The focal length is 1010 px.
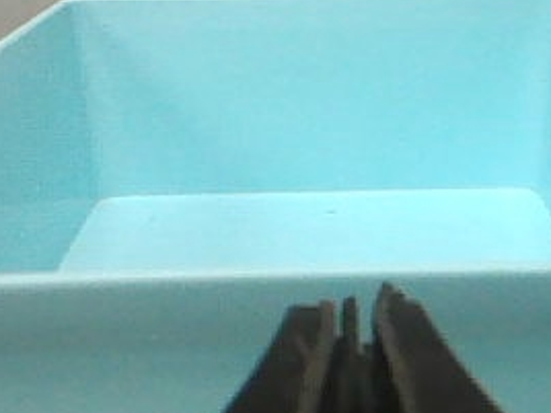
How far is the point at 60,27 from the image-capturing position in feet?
1.485

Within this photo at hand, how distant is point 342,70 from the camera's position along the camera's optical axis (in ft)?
1.574

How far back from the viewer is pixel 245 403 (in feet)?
0.316

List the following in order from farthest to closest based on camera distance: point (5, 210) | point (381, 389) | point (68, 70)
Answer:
point (68, 70), point (5, 210), point (381, 389)

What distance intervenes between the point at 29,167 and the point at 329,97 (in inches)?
5.93

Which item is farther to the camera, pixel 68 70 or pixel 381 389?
pixel 68 70

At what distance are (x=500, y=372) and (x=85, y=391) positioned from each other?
7.8 cm

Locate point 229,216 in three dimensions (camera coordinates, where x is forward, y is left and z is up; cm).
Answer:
(47.7, 2.2, -0.5)

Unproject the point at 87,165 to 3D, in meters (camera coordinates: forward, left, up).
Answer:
(0.487, 0.089, 0.020)

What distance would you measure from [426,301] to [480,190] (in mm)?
322

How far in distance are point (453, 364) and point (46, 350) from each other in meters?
0.107

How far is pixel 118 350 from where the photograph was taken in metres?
0.191

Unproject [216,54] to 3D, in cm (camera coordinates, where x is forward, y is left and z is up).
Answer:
(48.0, 2.8, 7.3)

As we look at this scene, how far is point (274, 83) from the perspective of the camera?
0.483 m

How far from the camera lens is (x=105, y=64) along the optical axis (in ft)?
1.583

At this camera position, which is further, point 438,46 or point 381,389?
point 438,46

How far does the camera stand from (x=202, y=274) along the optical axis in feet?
0.608

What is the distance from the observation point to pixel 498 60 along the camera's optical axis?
474 millimetres

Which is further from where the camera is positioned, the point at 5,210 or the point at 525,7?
the point at 525,7

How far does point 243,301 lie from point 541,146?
324 millimetres

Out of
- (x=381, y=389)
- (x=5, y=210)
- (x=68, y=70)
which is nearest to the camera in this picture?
(x=381, y=389)

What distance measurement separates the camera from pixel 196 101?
0.488 m

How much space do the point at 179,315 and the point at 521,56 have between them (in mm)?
328
